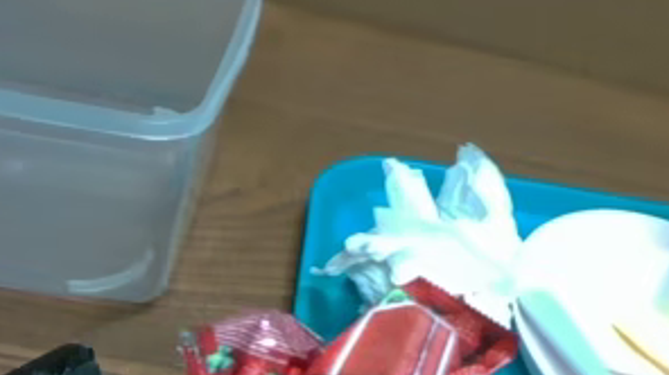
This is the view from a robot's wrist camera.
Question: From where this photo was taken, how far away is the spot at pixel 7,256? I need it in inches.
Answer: About 12.1 inches.

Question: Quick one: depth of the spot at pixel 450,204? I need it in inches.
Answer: 13.8 inches, roughly.

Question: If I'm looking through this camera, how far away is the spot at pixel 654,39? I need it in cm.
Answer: That's 59.3 centimeters.

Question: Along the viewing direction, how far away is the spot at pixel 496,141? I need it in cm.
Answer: I'd estimate 49.3 centimeters.

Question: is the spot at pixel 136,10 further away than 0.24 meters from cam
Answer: Yes.

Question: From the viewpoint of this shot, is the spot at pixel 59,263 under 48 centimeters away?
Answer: Yes.

